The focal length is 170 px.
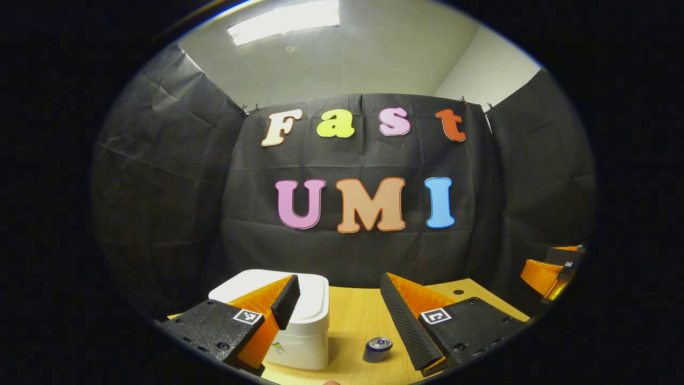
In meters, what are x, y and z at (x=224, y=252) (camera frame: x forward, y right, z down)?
(0.892, -0.802, 0.450)

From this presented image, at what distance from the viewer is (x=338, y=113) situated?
0.936m

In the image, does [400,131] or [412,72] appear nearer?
[400,131]

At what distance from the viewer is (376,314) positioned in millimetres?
462

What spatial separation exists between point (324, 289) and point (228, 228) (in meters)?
0.936

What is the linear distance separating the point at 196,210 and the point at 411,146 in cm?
123.0

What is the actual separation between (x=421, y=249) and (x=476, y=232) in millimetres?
309

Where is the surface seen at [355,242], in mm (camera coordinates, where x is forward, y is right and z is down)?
(786, 66, 266)

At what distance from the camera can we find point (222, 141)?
849mm

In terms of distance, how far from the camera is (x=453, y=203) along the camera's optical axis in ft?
2.309

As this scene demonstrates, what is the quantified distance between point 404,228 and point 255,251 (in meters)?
0.854

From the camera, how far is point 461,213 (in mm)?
685

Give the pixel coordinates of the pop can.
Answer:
[378,349]

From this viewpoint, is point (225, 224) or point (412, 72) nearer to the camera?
point (225, 224)

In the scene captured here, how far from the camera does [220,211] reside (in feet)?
2.967

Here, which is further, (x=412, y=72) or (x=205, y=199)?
(x=412, y=72)

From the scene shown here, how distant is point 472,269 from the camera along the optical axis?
593 millimetres

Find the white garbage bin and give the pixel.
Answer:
[299,335]

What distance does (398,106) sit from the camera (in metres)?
0.863
